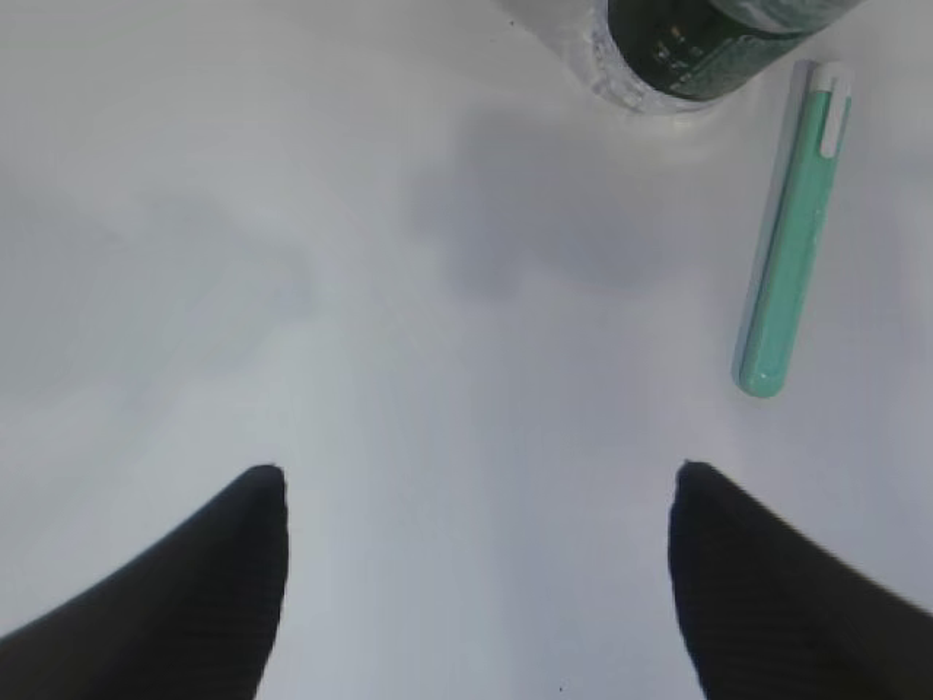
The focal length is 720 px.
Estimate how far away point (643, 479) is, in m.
0.273
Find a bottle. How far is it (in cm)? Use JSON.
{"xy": [668, 54], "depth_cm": 21.8}
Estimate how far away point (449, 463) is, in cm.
26.4
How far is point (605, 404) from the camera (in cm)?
27.1
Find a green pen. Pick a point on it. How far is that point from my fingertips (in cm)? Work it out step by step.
Where the fingertips would meet: at (482, 537), depth: about 12.0 cm
Green pen: at (811, 174), depth: about 26.8 cm
Ahead = object depth - fingertip depth = 26.8 - 12.0 = 14.8 cm
Right of the fingertips: about 12.5 cm
Down from the fingertips: about -9.1 cm
Straight-line distance = sqrt(ahead^2 + right^2 + down^2) = sqrt(14.8^2 + 12.5^2 + (-9.1)^2) = 21.4 cm
